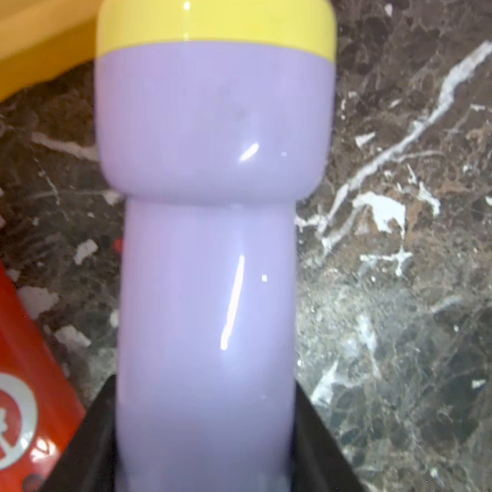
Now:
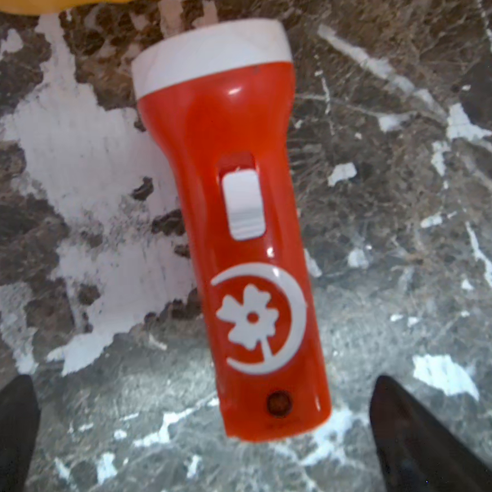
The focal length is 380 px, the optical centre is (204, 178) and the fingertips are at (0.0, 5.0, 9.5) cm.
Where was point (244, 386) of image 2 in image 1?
[0, 480]
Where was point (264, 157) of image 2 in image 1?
out of view
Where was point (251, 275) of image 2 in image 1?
out of view
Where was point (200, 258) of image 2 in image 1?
out of view
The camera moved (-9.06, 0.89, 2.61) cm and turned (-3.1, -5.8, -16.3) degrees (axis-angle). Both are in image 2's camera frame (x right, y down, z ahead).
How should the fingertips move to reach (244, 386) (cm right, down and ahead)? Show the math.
Match in image 1: (0, 480)
Lens distortion: small
Corrected for the turn = (0, 480) rotated by (3.1, 5.8, 16.3) degrees = (-13, 376)
Parallax in x = -13 - 244 = -257 px
Pixels from centre = -13 - 204 = -217 px
Depth = (focal length · move right - pixels from centre · move ahead) / parallax = (380 · (-9.06) - (-217) · 2.61) / (-257) = (-3442.8 - (-566.37)) / (-257) = -2876.43 / (-257) = 11.2 cm
Right of the camera ≈ 1.2 cm
Down from the camera ≈ 5.8 cm
Offset = (right, down, depth) - fingertips = (1.2, 5.8, 11.2) - (0.0, 5.0, 9.5) = (1.2, 0.8, 1.7) cm
Between the fingers? maybe
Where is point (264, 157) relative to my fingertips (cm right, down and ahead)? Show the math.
Match in image 1: out of view, so can't triangulate
Estimated depth ≈ 10.6 cm
Right of the camera = (x - centre x) · depth / focal length = (264 - 204) · 10.6 / 380 = 1.7 cm
Down from the camera = (y - centre y) · depth / focal length = (157 - 178) · 10.6 / 380 = -0.6 cm
Offset = (right, down, depth) - fingertips = (1.7, -0.6, 10.6) - (0.0, 5.0, 9.5) = (1.7, -5.6, 1.1) cm
Between the fingers? no
